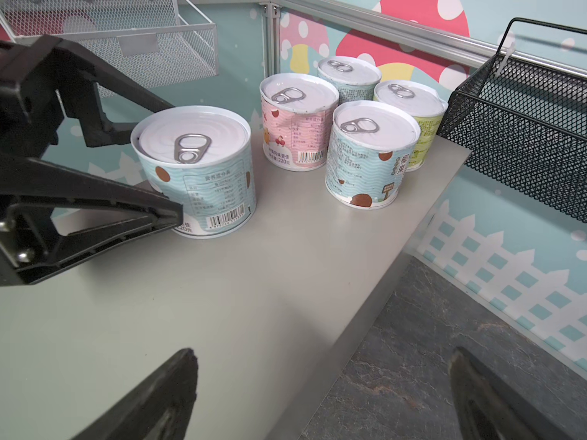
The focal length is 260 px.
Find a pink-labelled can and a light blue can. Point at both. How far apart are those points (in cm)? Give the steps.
Pink-labelled can: at (299, 98), depth ≈ 23.6 cm
Light blue can: at (376, 133), depth ≈ 21.2 cm
Offset across the image ≈ 7.5 cm
Depth offset = 23.6 - 21.2 = 2.4 cm
Total distance = √(offset across the image² + depth offset²) = √(7.5² + 2.4²) = 7.9 cm
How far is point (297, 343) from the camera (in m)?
0.15
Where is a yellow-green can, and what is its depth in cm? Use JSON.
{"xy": [411, 96], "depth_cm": 26.5}
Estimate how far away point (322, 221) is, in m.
0.22
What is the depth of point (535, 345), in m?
0.54
